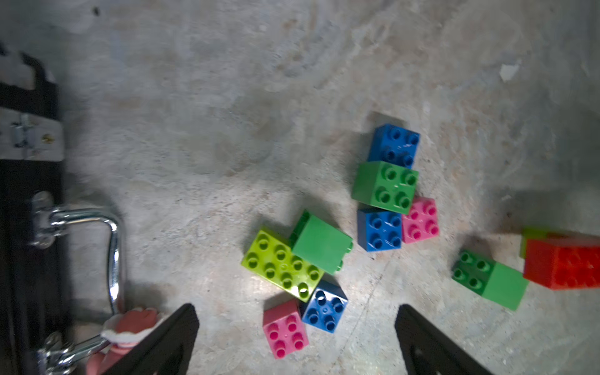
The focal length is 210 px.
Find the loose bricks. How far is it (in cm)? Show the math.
Location: (384, 187)
Endpoints: (379, 207), (390, 163)
Span in the image = √((390 - 379)² + (207 - 163)²) = 45 px
Actual span ≈ 3.1 cm
Distance from the camera = focal length · actual span / span in the image = 210 · 3.1 / 45 = 14.5 cm
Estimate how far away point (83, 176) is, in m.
0.168
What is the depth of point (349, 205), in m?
0.194
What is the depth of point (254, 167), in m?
0.182
